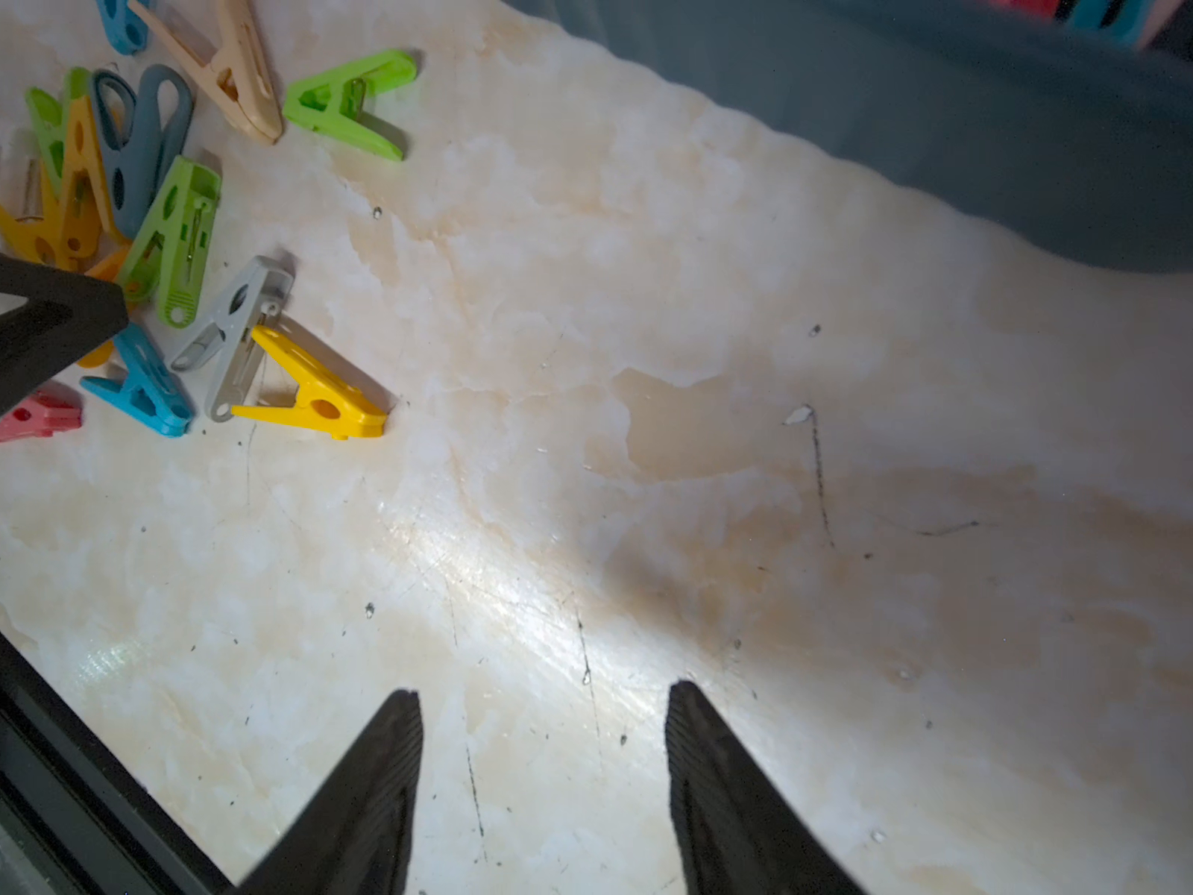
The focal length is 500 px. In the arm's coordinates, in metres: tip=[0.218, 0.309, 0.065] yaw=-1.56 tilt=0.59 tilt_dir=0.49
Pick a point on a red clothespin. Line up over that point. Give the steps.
Red clothespin: at (47, 415)
Where the gripper would land: (605, 630)
Error right in the picture: about -0.224 m
Error up in the picture: about 0.061 m
Picture right, in the arm's axes = (cos(yaw), sin(yaw)) = (cos(-1.56), sin(-1.56)) = (0.011, -1.000)
Picture up, in the arm's axes = (-sin(yaw), cos(yaw)) = (1.000, 0.011)
Move = error right * picture right + error up * picture up = -0.224 * (0.011, -1.000) + 0.061 * (1.000, 0.011) = (0.059, 0.225) m
Goal = tip + move = (0.218, 0.309) + (0.059, 0.225) = (0.277, 0.534) m
Length of the move = sqrt(0.059^2 + 0.225^2) = 0.233 m
Lined up to begin with (within 0.02 m)? 0.233 >= 0.02, so no
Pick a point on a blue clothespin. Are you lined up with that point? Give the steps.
Blue clothespin: at (136, 156)
Where the gripper would land: (605, 630)
Error right in the picture: about -0.169 m
Error up in the picture: about 0.149 m
Picture right, in the arm's axes = (cos(yaw), sin(yaw)) = (cos(-1.56), sin(-1.56)) = (0.011, -1.000)
Picture up, in the arm's axes = (-sin(yaw), cos(yaw)) = (1.000, 0.011)
Move = error right * picture right + error up * picture up = -0.169 * (0.011, -1.000) + 0.149 * (1.000, 0.011) = (0.147, 0.171) m
Goal = tip + move = (0.218, 0.309) + (0.147, 0.171) = (0.365, 0.480) m
Length of the move = sqrt(0.147^2 + 0.171^2) = 0.225 m
Lined up (within 0.02 m)? 0.225 >= 0.02, so no
